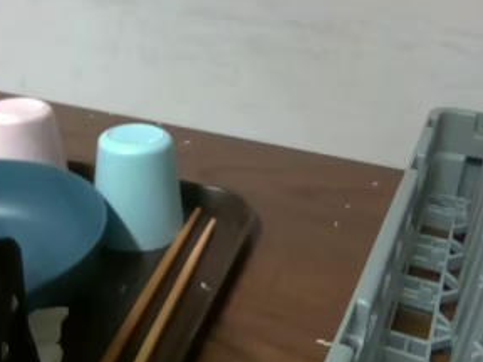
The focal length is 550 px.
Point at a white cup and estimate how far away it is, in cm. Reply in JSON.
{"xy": [19, 123], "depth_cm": 43.9}
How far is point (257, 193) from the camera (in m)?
0.54
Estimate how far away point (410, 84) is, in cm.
57.4
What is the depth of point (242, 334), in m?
0.36
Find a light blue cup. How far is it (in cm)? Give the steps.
Pixel: (138, 183)
Endpoints: (130, 124), (145, 250)
Size in the image = sqrt((145 - 130)^2 + (250 - 124)^2) = 127 px
Actual size: about 10.0 cm
Distance from the camera = focal length * actual size / size in the image = 550 * 10.0 / 127 = 43.3 cm
